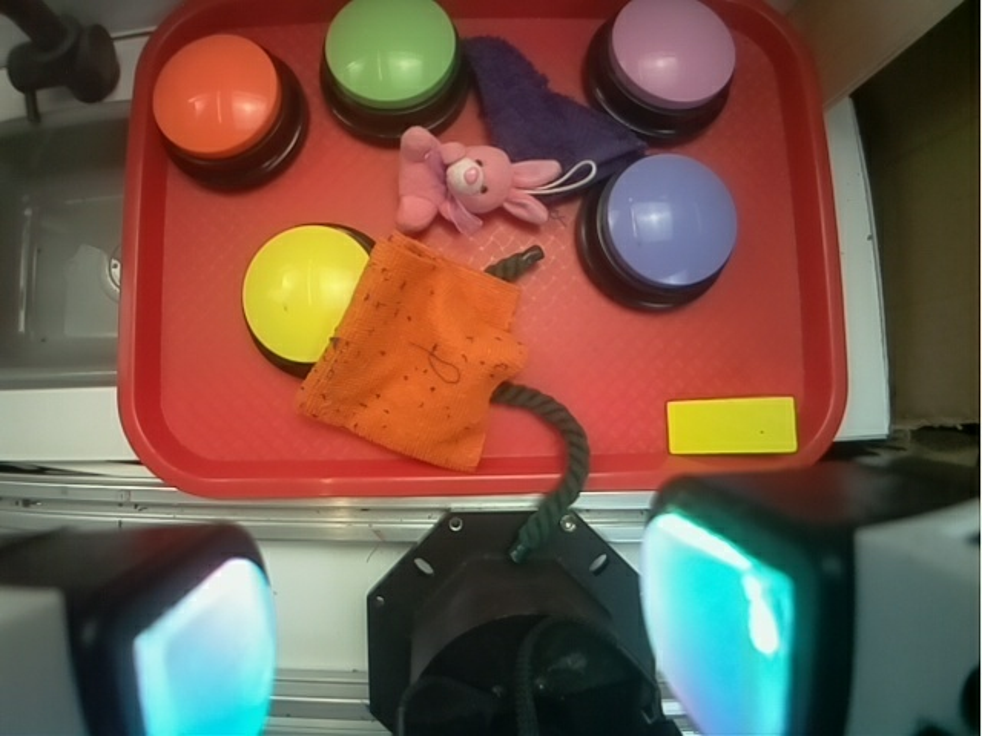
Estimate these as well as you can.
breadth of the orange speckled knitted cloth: 81 millimetres
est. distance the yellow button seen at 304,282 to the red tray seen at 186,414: 107 millimetres
